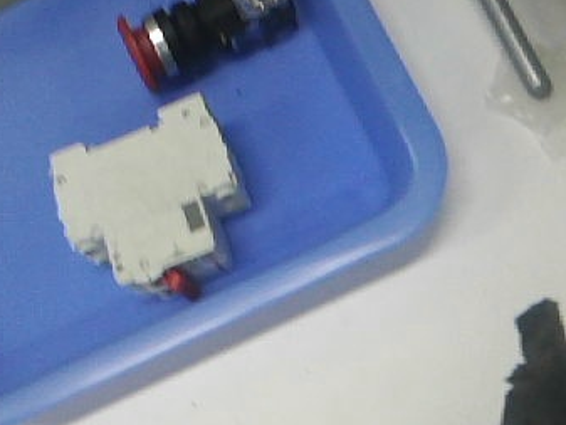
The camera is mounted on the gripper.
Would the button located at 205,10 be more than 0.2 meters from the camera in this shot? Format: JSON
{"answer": true}
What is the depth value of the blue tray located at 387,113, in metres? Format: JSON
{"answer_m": 0.338}
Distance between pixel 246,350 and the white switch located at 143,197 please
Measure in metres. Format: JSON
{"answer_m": 0.076}
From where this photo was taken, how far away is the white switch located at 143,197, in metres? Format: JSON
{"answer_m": 0.330}
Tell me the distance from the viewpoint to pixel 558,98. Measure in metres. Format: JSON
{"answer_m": 0.355}
